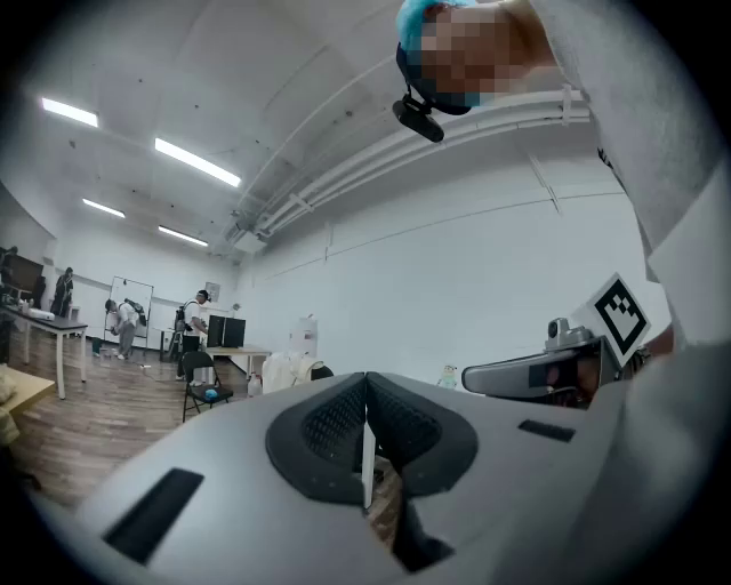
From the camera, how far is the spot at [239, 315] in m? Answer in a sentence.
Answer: Its depth is about 3.94 m.
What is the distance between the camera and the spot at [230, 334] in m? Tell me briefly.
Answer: Close to 2.34 m.
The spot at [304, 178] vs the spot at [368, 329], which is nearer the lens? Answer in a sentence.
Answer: The spot at [368, 329] is nearer.
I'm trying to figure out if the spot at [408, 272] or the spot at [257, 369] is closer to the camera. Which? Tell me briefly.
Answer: Closer: the spot at [408, 272]
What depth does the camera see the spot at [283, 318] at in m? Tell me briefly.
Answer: 2.59 m or so.
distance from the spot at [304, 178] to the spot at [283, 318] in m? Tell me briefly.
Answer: Just about 2.30 m.
